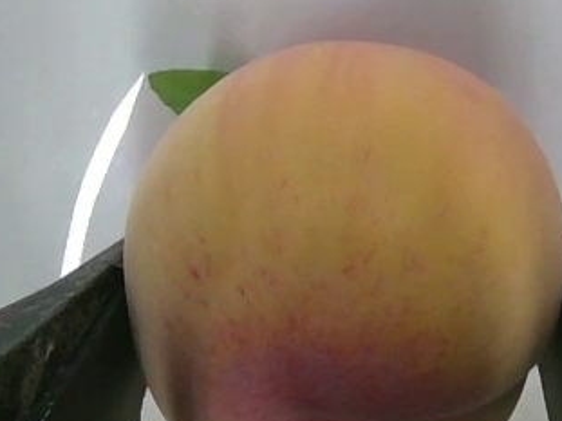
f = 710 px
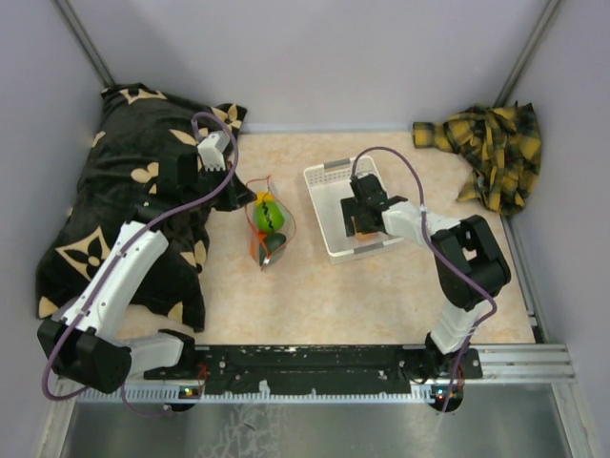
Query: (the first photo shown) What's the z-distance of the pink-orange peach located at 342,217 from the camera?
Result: 9.4 centimetres
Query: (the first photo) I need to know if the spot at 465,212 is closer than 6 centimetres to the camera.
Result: No
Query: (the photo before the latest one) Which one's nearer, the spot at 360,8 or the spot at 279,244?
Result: The spot at 279,244
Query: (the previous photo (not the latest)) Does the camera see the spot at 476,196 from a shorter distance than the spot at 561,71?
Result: Yes
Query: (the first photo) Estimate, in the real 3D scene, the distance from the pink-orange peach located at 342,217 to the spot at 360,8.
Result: 6.9 centimetres
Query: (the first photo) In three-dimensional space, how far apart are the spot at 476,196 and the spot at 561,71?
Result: 6.9 centimetres
